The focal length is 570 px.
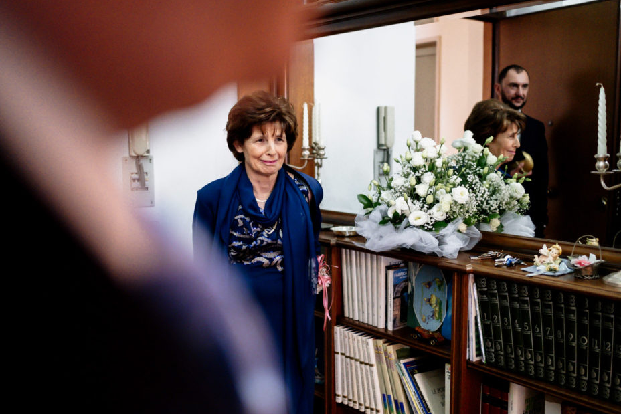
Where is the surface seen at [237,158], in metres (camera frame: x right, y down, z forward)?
(-0.24, -0.16, 1.86)

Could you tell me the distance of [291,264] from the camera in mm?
1769

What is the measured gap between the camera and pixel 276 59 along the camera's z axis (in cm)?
21

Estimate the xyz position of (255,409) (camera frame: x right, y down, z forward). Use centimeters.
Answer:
(-4, 14, 40)

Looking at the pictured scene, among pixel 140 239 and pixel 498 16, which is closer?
pixel 140 239

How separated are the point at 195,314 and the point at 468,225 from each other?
1.67 m

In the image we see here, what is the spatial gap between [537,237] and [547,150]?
0.34 metres

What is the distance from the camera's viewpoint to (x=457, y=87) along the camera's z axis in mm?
2571

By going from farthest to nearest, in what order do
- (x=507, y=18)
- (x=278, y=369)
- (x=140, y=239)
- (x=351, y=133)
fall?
(x=351, y=133) > (x=507, y=18) > (x=278, y=369) > (x=140, y=239)

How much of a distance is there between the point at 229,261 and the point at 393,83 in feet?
4.43

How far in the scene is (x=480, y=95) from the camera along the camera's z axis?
2.39 metres

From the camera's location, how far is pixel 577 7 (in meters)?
1.85

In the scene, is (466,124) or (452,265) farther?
(466,124)

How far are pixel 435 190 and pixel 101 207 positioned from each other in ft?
5.62

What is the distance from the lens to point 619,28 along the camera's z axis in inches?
68.2

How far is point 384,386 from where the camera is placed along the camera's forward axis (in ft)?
6.85

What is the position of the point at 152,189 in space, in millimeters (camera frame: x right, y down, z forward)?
(-91, -10, 328)

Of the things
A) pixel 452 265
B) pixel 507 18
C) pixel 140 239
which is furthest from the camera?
pixel 507 18

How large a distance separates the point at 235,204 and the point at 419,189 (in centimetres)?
60

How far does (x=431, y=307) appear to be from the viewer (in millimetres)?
1937

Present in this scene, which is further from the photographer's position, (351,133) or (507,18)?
(351,133)

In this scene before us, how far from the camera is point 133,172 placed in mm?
274

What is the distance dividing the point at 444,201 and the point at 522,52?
85 cm
